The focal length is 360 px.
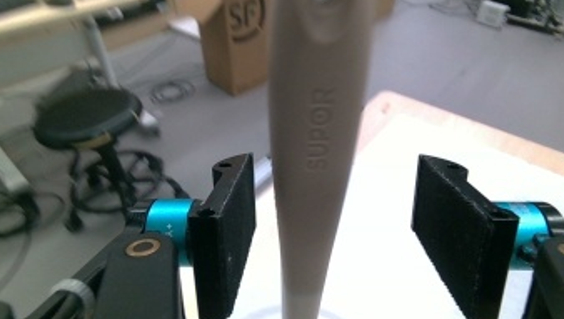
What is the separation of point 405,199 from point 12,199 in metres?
1.52

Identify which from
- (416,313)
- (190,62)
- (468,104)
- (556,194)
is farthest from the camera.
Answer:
(190,62)

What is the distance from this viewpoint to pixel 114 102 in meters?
1.18

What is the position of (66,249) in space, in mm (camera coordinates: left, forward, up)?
(749, 1279, -314)

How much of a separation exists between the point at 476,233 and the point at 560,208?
2.048ft

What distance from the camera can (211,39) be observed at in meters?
1.90

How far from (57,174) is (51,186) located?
0.07 meters

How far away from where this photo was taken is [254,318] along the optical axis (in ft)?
1.36

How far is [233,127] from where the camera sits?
1.81m

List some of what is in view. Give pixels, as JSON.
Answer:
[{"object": "SUPOR-marked handle", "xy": [314, 158]}]

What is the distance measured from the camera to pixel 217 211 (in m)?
0.08

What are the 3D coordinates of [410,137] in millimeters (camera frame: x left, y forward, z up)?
(-252, 691, 42)

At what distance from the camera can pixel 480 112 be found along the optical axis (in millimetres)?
1871

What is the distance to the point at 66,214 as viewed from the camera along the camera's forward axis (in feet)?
4.58

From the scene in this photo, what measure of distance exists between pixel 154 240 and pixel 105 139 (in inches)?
44.15

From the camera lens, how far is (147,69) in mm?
2275

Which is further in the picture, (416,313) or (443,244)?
(416,313)

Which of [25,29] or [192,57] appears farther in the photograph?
[192,57]
